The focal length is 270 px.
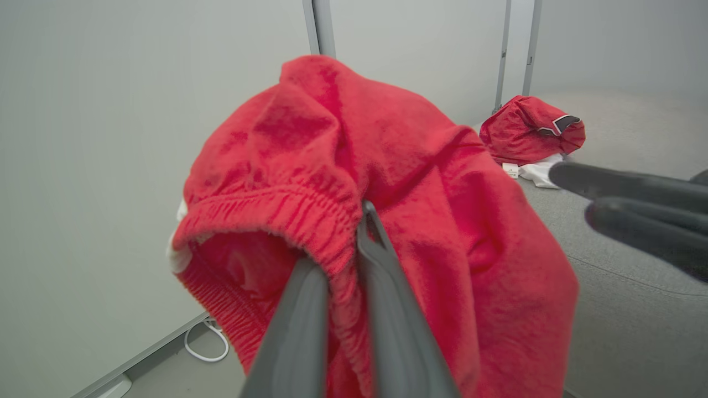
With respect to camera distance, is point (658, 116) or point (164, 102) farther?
point (658, 116)

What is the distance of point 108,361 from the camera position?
552 millimetres

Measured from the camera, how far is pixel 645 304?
0.973 ft

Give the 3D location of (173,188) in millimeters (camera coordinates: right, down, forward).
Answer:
(-378, -4, 554)

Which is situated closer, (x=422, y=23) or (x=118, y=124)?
(x=118, y=124)

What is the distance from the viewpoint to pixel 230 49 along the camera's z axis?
551 millimetres

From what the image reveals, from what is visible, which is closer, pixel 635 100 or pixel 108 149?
pixel 108 149

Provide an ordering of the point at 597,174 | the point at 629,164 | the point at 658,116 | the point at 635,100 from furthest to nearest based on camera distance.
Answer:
the point at 635,100, the point at 658,116, the point at 629,164, the point at 597,174

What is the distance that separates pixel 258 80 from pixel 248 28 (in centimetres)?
10.6

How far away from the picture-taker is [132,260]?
1.760 ft

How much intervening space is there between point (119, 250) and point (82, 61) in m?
0.347

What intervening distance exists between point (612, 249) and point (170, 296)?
2.693ft

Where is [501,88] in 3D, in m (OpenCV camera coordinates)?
(0.789, -0.553, 1.450)

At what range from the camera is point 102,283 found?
510mm

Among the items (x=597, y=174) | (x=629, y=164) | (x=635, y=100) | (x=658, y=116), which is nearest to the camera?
(x=597, y=174)

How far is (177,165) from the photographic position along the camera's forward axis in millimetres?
546

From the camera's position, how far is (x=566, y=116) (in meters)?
0.435

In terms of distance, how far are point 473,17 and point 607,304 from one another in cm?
117.0

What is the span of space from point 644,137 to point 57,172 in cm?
110.9

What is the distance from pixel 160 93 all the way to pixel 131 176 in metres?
0.165

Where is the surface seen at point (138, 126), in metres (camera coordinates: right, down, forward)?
(-0.402, -0.119, 0.484)

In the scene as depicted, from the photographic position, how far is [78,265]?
18.74 inches

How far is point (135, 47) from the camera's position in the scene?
0.448 m
